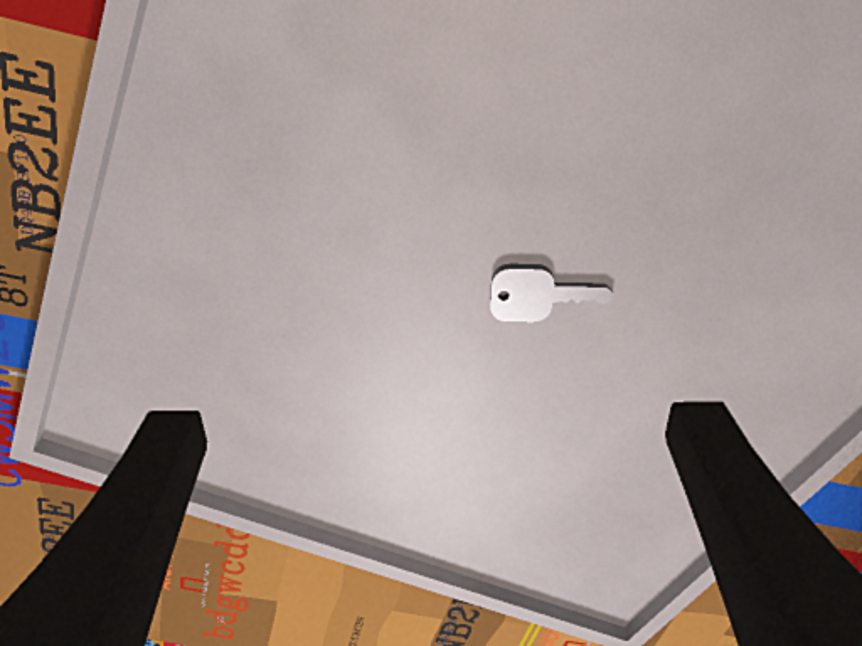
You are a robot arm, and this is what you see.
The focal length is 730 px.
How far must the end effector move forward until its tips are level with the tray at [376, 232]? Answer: About 14.2 centimetres
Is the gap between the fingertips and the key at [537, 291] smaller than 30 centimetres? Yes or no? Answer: Yes
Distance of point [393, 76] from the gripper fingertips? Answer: About 14.1 centimetres
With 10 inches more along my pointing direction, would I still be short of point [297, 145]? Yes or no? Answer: No
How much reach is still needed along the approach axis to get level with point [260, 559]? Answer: About 14.8 centimetres
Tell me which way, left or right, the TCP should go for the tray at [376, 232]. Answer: Left
